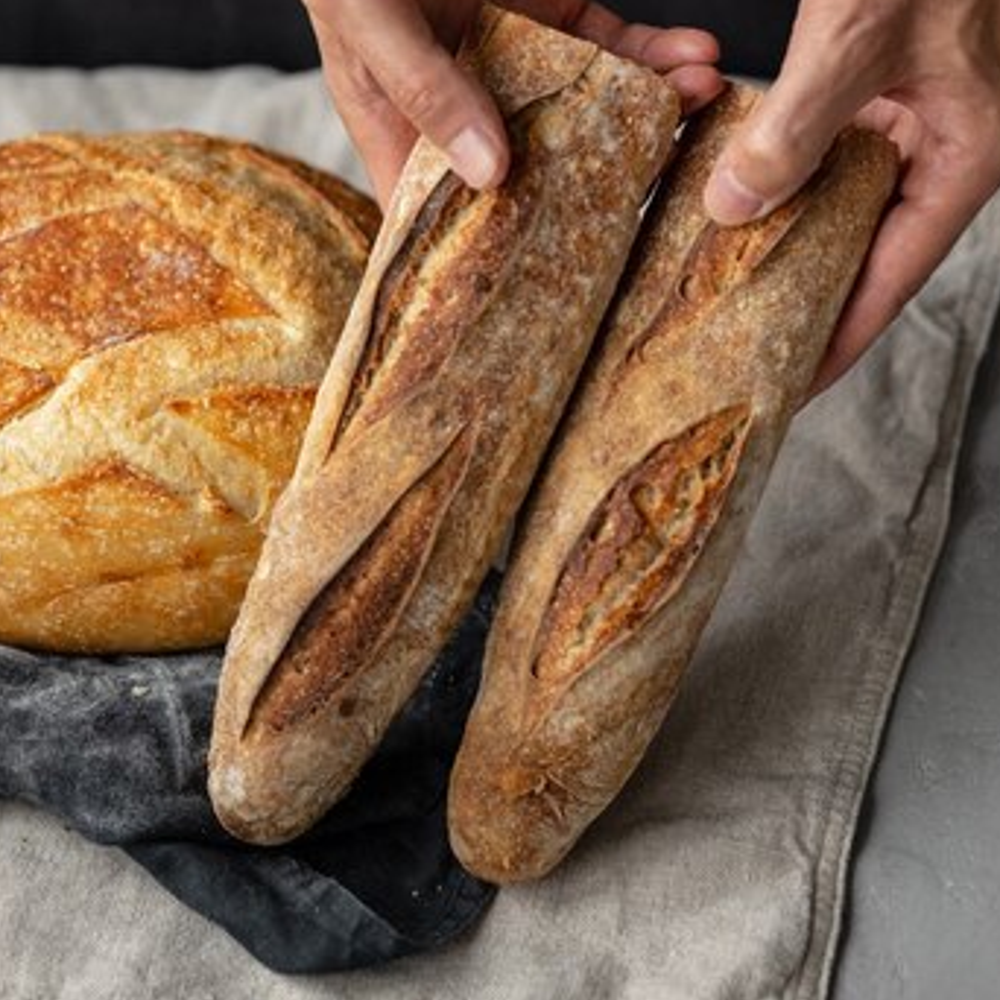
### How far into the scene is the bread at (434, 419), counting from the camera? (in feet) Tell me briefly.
Somewhere near 3.8 feet.

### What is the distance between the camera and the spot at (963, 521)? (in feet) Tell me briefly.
I'd say 4.4 feet.

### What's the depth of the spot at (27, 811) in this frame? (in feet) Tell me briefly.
I'd say 4.0 feet.

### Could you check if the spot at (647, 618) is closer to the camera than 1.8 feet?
No

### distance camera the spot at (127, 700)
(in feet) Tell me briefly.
The depth is 4.0 feet.

